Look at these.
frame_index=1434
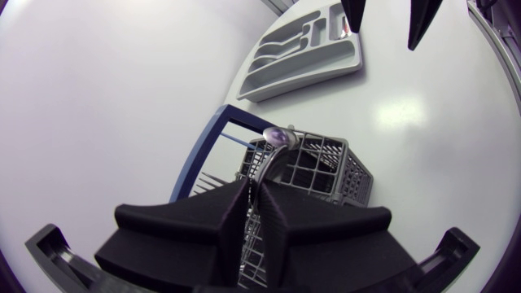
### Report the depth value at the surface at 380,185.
20.0cm

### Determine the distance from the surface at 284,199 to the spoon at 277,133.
10.2cm

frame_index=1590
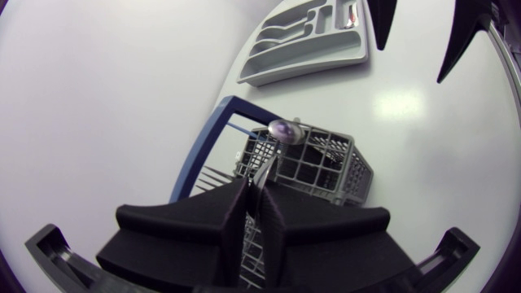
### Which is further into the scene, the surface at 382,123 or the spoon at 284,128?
the surface at 382,123

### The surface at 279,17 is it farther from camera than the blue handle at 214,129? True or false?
true

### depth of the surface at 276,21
55.7cm

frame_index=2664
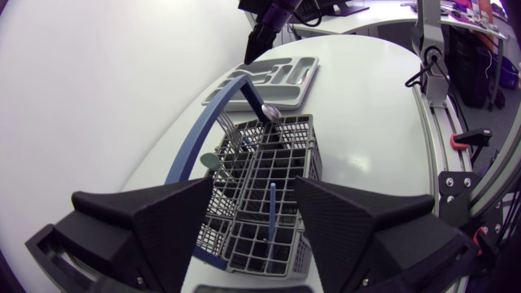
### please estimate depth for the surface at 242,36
115.4cm

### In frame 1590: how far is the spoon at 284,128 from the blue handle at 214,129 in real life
6.0cm

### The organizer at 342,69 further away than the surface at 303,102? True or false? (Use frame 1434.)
false

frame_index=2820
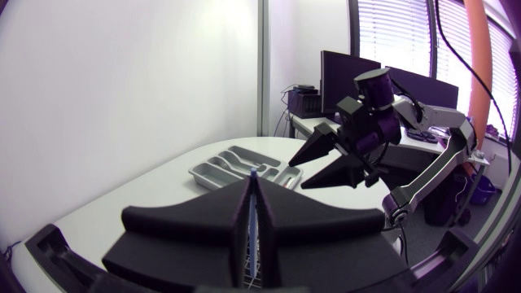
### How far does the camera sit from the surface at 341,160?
23.8cm

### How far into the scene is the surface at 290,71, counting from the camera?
191.4cm

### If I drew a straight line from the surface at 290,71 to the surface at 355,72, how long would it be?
81.8cm

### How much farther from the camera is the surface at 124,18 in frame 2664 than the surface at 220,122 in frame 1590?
39.4cm

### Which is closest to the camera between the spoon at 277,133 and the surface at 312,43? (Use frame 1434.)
the spoon at 277,133

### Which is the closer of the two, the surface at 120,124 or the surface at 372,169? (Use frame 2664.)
the surface at 372,169

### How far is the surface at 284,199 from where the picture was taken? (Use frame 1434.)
6.3cm

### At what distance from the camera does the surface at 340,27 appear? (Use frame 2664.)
85.1cm

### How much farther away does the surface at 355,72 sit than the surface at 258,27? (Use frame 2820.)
31.2cm

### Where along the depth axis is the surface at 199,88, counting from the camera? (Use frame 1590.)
69.7cm

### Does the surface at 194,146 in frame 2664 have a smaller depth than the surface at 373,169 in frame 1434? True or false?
true

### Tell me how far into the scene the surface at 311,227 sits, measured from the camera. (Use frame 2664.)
8.1cm

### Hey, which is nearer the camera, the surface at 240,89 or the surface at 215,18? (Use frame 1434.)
the surface at 240,89

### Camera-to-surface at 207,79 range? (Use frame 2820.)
97.0cm

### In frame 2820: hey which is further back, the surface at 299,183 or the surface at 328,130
the surface at 299,183

